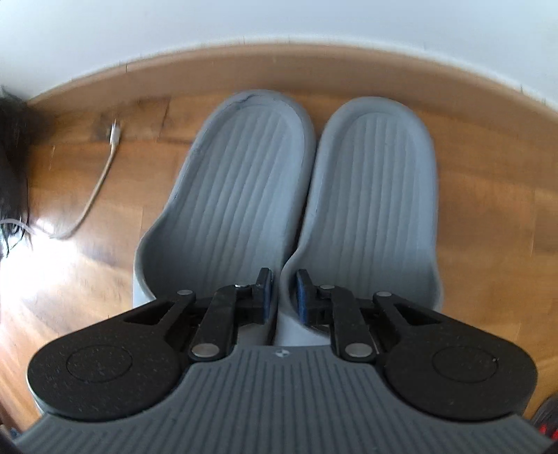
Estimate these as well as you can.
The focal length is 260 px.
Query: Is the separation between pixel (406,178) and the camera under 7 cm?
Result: No.
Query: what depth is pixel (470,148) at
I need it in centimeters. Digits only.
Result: 18.4
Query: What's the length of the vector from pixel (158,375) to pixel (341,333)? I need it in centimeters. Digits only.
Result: 5.0
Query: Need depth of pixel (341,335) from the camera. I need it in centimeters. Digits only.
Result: 6.9
